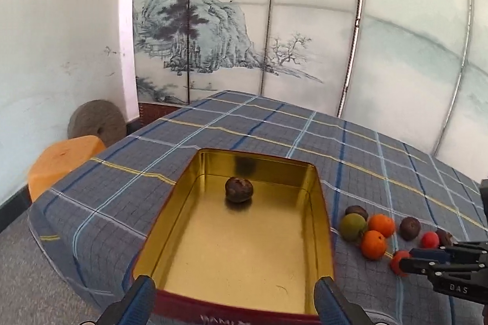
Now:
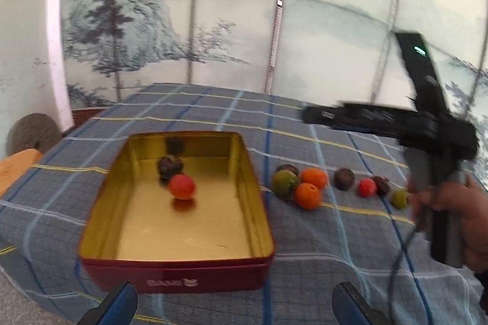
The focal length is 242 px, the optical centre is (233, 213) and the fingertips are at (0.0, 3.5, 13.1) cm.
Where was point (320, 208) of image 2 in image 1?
[383, 258]
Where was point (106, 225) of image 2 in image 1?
[164, 241]
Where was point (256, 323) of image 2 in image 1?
out of view
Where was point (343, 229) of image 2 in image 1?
[402, 285]
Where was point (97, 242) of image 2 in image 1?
[153, 258]
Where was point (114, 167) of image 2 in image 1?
[180, 180]
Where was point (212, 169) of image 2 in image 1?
[280, 198]
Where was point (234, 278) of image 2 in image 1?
out of view
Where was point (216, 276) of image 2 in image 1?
[269, 324]
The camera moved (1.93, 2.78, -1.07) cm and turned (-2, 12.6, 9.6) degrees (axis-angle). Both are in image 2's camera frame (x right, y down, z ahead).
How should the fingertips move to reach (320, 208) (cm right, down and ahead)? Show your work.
Match in image 1: (383, 258)
Lens distortion: too large to triangulate
Depth ≈ 31.9 cm
Right of the camera ≈ 12.0 cm
Down from the camera ≈ -0.6 cm
From the fingertips = (right, down, depth) - fingertips = (12.0, -0.6, 31.9) - (0.0, 3.5, 13.1) = (12.0, -4.1, 18.8) cm
Between the fingers? no
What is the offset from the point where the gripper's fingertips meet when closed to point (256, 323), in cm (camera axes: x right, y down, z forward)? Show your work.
Match in image 1: out of view, so can't triangulate
Depth ≈ 20.1 cm
Right of the camera ≈ 2.1 cm
Down from the camera ≈ 9.9 cm
From the fingertips = (right, down, depth) - fingertips = (2.1, 9.9, 20.1) - (0.0, 3.5, 13.1) = (2.1, 6.4, 7.0) cm
Between the fingers? no
